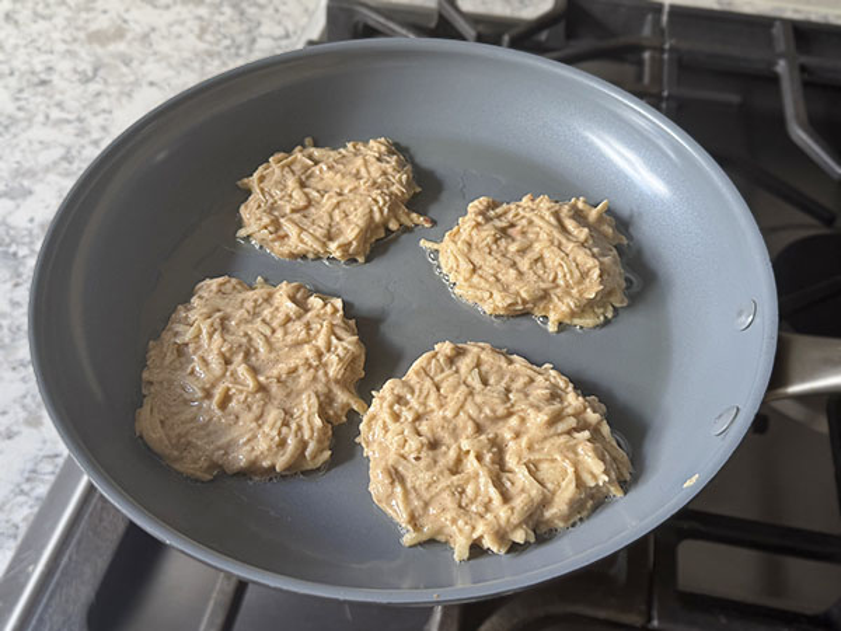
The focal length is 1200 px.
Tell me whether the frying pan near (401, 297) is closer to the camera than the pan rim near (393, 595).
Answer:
No.
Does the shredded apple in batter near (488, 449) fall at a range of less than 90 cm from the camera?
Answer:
Yes.
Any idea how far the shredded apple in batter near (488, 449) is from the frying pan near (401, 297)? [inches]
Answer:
3.6 in.
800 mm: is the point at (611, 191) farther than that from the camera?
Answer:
No.
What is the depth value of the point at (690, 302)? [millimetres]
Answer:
515 mm.
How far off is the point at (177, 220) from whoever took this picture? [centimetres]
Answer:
53.1 cm.
